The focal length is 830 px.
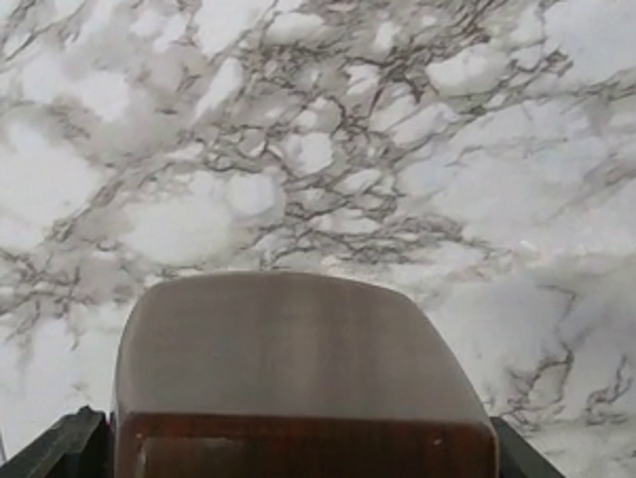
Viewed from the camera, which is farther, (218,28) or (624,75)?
(218,28)

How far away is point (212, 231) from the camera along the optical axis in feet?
1.569

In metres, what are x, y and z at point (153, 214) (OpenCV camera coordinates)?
(-0.098, -0.014, 0.500)

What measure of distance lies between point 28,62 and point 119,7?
0.084 meters

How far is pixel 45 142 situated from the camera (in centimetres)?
54.7

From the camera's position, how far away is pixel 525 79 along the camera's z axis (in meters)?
0.391

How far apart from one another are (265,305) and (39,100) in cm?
45.3

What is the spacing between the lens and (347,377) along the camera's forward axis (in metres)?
0.115

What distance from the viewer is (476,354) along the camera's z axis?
15.65 inches

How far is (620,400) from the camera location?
1.192ft

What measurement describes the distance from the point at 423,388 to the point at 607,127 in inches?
11.39

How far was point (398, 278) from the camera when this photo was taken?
420 mm

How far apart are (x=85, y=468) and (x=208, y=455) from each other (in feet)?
0.100

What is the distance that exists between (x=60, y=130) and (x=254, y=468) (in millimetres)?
478

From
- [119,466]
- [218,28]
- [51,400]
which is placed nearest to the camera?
[119,466]

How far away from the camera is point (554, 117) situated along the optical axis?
15.09 inches

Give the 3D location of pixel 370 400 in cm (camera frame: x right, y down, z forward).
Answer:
(0.7, 2.2, 10.9)

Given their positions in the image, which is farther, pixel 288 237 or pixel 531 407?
pixel 288 237

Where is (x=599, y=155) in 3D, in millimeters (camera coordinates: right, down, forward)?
(125, -37, 373)

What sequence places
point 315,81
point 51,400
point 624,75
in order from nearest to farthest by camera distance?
point 624,75, point 315,81, point 51,400

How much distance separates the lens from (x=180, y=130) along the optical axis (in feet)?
1.613

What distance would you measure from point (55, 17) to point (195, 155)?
145 mm

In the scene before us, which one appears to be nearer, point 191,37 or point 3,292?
point 191,37
